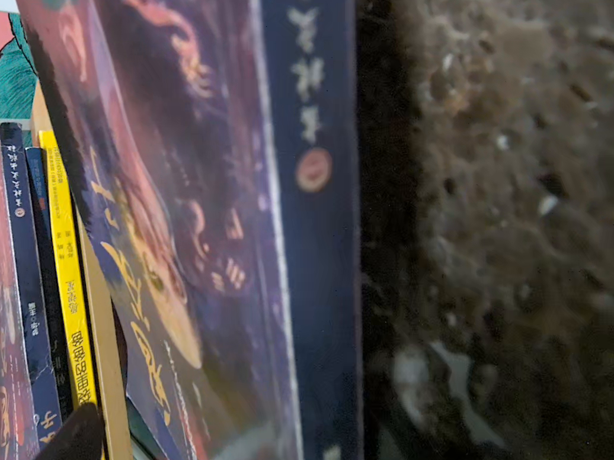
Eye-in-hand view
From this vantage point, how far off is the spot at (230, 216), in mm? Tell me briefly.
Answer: About 62 mm.
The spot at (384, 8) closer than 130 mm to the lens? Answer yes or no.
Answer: Yes.
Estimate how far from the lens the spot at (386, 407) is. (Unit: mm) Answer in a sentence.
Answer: I'd say 107 mm.
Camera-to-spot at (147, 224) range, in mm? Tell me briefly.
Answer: 95 mm from the camera.
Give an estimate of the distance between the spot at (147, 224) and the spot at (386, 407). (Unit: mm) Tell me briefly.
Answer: Estimated: 73 mm.
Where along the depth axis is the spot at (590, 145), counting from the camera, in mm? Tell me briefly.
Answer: Somewhere near 71 mm.
